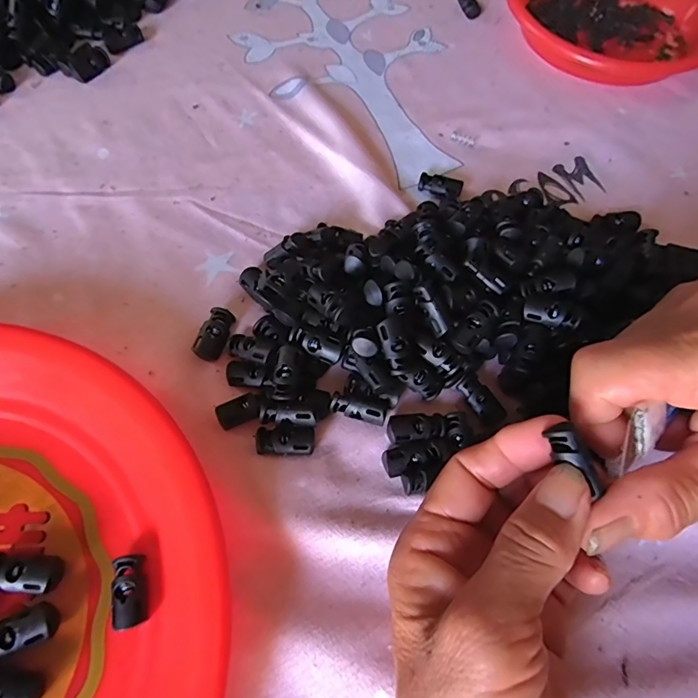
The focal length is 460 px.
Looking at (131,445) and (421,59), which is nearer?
(131,445)

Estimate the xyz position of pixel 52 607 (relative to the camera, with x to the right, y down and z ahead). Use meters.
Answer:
(-0.119, 0.104, 0.184)

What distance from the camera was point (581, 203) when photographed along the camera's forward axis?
0.30 metres

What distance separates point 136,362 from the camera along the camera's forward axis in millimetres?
239

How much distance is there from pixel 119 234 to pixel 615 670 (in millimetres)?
330

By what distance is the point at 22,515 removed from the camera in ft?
0.66

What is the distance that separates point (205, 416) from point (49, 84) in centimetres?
27.6

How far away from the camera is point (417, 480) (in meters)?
0.21

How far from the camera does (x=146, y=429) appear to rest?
7.90 inches

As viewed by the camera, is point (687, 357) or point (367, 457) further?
point (367, 457)

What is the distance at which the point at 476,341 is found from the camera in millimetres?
224

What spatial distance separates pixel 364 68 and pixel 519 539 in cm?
33.9

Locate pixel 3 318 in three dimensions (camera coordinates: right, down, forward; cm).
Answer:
(-18.5, -1.6, 24.9)

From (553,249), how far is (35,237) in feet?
0.97

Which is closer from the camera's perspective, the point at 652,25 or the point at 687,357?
the point at 687,357

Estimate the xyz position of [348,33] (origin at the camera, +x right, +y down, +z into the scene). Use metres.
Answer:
(0.000, -0.245, 0.368)

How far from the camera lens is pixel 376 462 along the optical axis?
225 millimetres

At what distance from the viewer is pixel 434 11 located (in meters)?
0.39

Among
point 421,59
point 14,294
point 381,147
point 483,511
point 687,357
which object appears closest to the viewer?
point 687,357

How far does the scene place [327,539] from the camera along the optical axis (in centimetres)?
20.3

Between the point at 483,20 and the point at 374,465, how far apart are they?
37.3 centimetres

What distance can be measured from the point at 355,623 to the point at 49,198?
0.29m

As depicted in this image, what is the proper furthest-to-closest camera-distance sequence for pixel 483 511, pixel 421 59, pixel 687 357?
pixel 421 59
pixel 483 511
pixel 687 357
